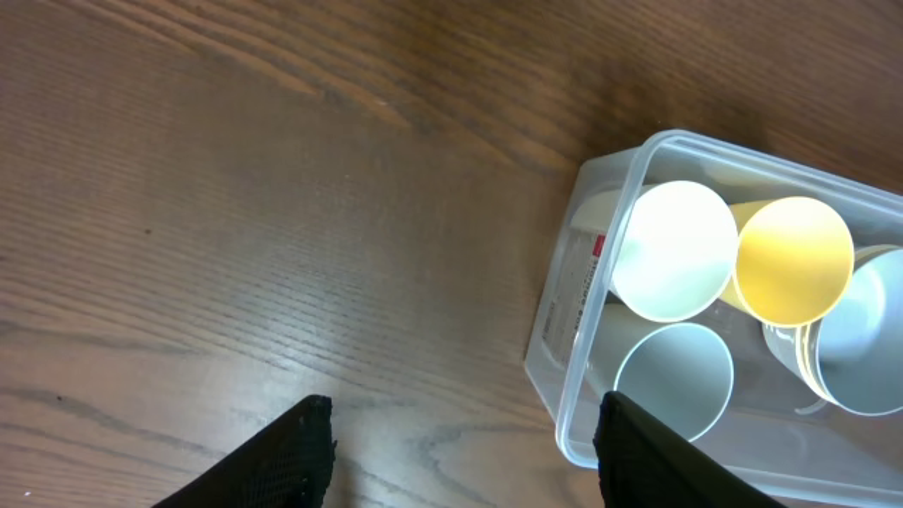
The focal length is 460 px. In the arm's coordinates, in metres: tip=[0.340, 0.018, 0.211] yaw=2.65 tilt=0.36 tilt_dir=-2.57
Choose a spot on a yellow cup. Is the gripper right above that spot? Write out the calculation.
Yellow cup: at (792, 275)
Spot straight below the gripper: (392, 259)
Gap right in the picture ≈ 0.235 m
Gap up in the picture ≈ -0.001 m
Picture right, in the arm's axes = (cos(yaw), sin(yaw)) = (cos(2.65), sin(2.65)) = (-0.882, 0.472)
Picture up, in the arm's axes = (-sin(yaw), cos(yaw)) = (-0.472, -0.882)
Move = gap right * picture right + gap up * picture up = 0.235 * (-0.882, 0.472) + (-0.001) * (-0.472, -0.882) = (-0.207, 0.112) m
Target = tip + move = (0.340, 0.018) + (-0.207, 0.112) = (0.133, 0.130) m
Distance to move = sqrt((-0.207)^2 + 0.112^2) = 0.235 m
Lined up (within 0.02 m)? 0.235 >= 0.02, so no
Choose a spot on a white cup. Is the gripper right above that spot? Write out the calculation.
White cup: at (659, 361)
Spot straight below the gripper: (392, 259)
Gap right in the picture ≈ 0.166 m
Gap up in the picture ≈ -0.061 m
Picture right, in the arm's axes = (cos(yaw), sin(yaw)) = (cos(2.65), sin(2.65)) = (-0.882, 0.472)
Picture up, in the arm's axes = (-sin(yaw), cos(yaw)) = (-0.472, -0.882)
Move = gap right * picture right + gap up * picture up = 0.166 * (-0.882, 0.472) + (-0.061) * (-0.472, -0.882) = (-0.118, 0.132) m
Target = tip + move = (0.340, 0.018) + (-0.118, 0.132) = (0.222, 0.150) m
Distance to move = sqrt((-0.118)^2 + 0.132^2) = 0.177 m
Lined up (within 0.02 m)? 0.177 >= 0.02, so no
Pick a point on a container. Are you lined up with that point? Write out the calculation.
Container: at (810, 452)
Spot straight below the gripper: (392, 259)
Gap right in the picture ≈ 0.324 m
Gap up in the picture ≈ -0.153 m
Picture right, in the arm's axes = (cos(yaw), sin(yaw)) = (cos(2.65), sin(2.65)) = (-0.882, 0.472)
Picture up, in the arm's axes = (-sin(yaw), cos(yaw)) = (-0.472, -0.882)
Move = gap right * picture right + gap up * picture up = 0.324 * (-0.882, 0.472) + (-0.153) * (-0.472, -0.882) = (-0.214, 0.288) m
Target = tip + move = (0.340, 0.018) + (-0.214, 0.288) = (0.126, 0.306) m
Distance to move = sqrt((-0.214)^2 + 0.288^2) = 0.359 m
Lined up (within 0.02 m)? 0.359 >= 0.02, so no
